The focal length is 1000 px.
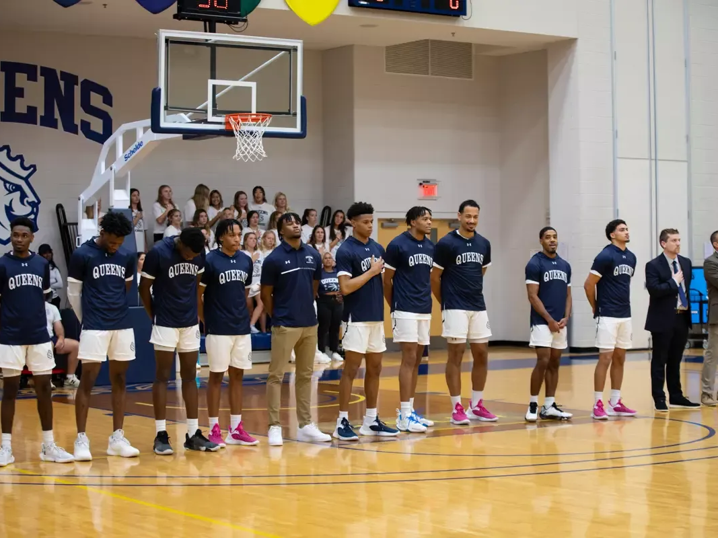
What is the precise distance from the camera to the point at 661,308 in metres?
10.5

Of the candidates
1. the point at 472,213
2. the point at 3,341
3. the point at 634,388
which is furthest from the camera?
the point at 634,388

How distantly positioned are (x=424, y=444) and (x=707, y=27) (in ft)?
45.8

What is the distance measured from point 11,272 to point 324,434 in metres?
3.00

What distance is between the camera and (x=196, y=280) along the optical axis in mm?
8600

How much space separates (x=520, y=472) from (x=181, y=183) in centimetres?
1214

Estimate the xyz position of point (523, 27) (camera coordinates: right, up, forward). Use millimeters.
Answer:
(2879, 4212, 17505)

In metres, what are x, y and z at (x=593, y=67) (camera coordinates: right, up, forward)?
(4.26, 3.66, 18.17)

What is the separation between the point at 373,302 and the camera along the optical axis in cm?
912

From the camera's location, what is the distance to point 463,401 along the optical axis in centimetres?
1137

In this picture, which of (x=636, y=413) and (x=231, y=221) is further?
(x=636, y=413)

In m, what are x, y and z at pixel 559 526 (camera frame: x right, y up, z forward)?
(1.15, -1.48, 5.75)

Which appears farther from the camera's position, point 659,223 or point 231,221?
point 659,223

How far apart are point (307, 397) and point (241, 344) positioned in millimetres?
777

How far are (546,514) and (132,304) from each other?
913cm

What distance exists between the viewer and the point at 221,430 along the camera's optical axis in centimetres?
958

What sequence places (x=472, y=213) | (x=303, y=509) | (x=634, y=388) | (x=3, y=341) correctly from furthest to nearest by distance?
(x=634, y=388) → (x=472, y=213) → (x=3, y=341) → (x=303, y=509)

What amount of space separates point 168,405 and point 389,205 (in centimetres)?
872

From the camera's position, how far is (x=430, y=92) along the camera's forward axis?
1951cm

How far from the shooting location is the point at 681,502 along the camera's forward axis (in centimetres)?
630

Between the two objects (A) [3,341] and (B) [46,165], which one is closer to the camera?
(A) [3,341]

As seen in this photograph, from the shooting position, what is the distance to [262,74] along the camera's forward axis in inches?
476

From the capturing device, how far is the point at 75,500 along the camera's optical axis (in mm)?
6611
